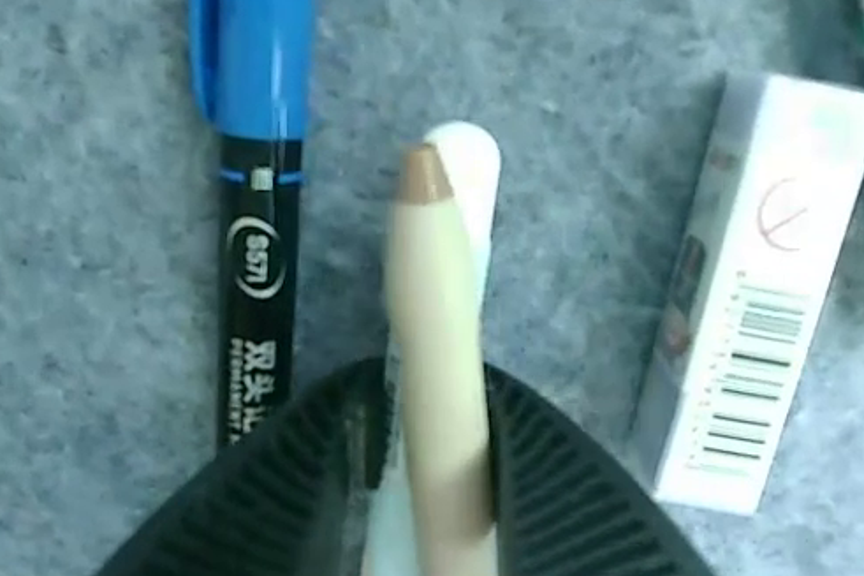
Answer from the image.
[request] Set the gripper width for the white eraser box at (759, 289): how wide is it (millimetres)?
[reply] 20 mm
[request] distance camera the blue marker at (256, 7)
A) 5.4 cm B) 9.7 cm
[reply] B
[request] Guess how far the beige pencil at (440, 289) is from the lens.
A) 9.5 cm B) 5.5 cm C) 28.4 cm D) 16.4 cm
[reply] A
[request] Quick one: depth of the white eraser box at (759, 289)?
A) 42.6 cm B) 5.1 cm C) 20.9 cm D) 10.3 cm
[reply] D
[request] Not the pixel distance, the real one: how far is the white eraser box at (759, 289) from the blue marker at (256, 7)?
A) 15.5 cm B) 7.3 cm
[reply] B
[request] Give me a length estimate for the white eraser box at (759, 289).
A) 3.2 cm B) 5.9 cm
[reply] B
